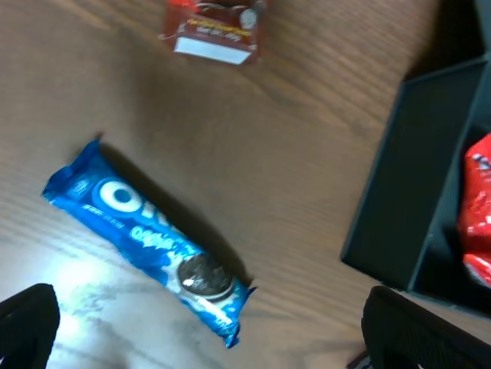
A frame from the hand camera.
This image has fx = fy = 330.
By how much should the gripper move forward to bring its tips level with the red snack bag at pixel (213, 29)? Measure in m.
0.19

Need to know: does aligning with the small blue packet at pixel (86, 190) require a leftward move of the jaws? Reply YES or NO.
YES

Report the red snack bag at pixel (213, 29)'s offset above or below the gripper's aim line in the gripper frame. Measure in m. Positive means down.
-0.07

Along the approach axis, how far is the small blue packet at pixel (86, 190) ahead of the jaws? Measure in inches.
5

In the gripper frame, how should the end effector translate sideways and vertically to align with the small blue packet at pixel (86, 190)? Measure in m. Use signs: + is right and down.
(-0.08, 0.03)

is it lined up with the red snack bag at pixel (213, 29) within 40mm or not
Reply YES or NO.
NO

